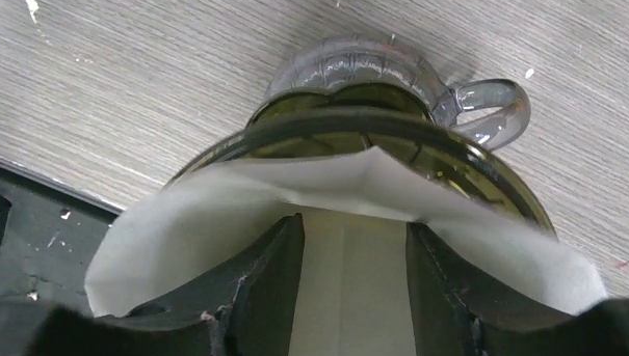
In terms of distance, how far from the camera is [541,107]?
25.1cm

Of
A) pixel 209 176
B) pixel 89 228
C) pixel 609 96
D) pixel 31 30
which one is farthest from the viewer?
pixel 89 228

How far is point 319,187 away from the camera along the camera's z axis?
9.8 centimetres

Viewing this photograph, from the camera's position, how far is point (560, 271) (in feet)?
0.33

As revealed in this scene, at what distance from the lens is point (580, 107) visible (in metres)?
0.25

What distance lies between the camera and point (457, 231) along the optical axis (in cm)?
11.1

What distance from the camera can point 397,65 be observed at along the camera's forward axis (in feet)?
0.78

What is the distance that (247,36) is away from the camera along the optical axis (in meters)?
0.25

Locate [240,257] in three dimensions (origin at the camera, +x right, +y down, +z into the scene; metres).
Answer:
(-0.017, 0.019, 0.108)

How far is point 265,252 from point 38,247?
27.4 centimetres

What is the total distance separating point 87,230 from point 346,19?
217mm

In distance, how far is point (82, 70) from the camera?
0.27m

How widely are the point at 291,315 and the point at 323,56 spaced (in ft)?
0.49

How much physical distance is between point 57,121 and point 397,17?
0.21 m

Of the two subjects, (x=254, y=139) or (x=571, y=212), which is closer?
(x=254, y=139)

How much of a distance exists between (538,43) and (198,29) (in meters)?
0.19

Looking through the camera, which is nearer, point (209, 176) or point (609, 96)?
point (209, 176)

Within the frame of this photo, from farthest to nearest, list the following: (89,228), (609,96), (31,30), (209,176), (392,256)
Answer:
(89,228) → (31,30) → (609,96) → (392,256) → (209,176)

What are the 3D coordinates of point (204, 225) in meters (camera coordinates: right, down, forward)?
(-0.025, 0.011, 0.106)

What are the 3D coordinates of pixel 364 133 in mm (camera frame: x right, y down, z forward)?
(11, -10, 101)

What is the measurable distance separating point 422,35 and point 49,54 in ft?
0.69

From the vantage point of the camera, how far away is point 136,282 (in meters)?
0.10

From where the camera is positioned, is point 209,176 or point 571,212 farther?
point 571,212
